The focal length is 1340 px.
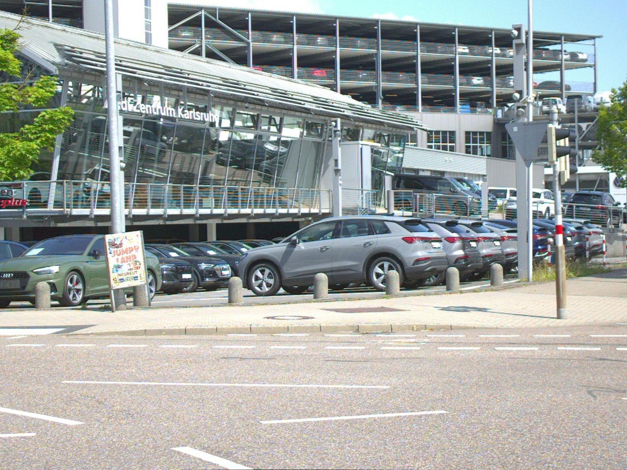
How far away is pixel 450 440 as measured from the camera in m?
9.44

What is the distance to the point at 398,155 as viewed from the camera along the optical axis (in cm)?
7357

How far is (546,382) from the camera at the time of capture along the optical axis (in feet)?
42.3

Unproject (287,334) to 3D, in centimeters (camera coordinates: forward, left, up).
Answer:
(1905, 37, -140)

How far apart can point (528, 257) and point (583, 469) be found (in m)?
27.1

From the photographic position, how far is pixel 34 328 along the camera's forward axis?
20127 millimetres

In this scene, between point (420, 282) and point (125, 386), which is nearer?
point (125, 386)

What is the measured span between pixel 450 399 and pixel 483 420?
4.13 ft

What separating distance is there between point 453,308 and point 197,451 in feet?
45.1

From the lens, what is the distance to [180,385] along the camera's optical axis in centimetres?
1300

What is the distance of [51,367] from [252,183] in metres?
39.1

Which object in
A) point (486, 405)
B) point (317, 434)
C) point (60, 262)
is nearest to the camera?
point (317, 434)

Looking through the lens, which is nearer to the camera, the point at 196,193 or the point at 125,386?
the point at 125,386

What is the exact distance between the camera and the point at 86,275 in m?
24.9

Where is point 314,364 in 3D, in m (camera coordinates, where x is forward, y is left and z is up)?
(14.91, -0.01, -1.42)

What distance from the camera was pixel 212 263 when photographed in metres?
41.7

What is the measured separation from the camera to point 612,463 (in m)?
8.51

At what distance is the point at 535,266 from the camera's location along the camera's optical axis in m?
31.8

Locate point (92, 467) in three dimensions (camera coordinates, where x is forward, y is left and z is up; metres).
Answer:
(8.53, 1.41, -1.47)

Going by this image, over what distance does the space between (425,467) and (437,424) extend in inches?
67.9

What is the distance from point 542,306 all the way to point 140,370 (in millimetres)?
10670

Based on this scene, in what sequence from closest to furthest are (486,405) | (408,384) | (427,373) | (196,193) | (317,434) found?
(317,434) → (486,405) → (408,384) → (427,373) → (196,193)

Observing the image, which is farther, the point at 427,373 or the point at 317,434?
the point at 427,373
